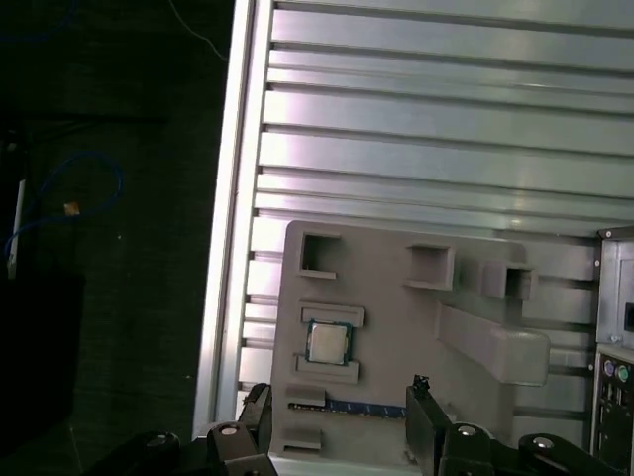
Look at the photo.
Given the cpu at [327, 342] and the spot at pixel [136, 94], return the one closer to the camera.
the cpu at [327, 342]
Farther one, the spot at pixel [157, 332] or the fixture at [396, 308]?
the spot at pixel [157, 332]
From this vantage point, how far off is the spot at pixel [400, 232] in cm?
35.5 cm
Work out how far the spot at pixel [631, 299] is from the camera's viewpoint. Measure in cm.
32.9 cm
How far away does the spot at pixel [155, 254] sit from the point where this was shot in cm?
123.2 cm
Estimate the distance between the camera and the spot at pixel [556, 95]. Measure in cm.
36.4 cm
